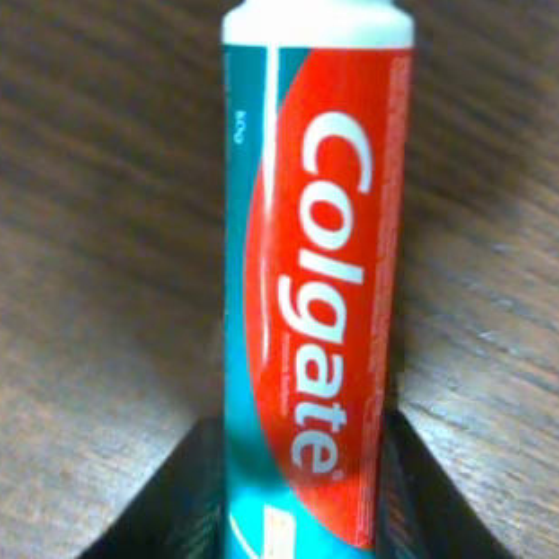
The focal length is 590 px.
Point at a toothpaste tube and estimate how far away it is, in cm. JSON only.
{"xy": [319, 31], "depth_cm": 6.1}
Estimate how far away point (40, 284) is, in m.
0.09
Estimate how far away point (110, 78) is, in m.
0.08
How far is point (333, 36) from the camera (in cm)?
6.1
